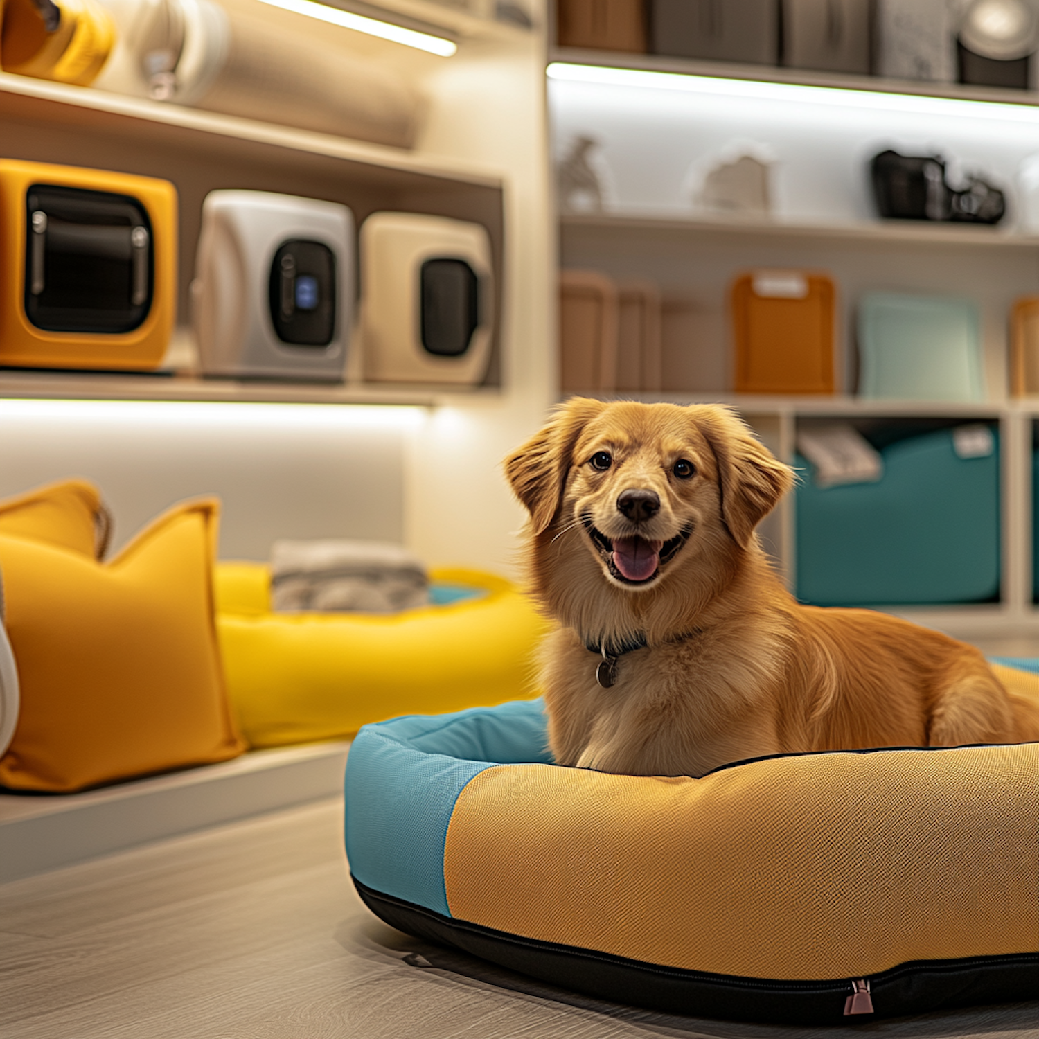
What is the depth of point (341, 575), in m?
3.145
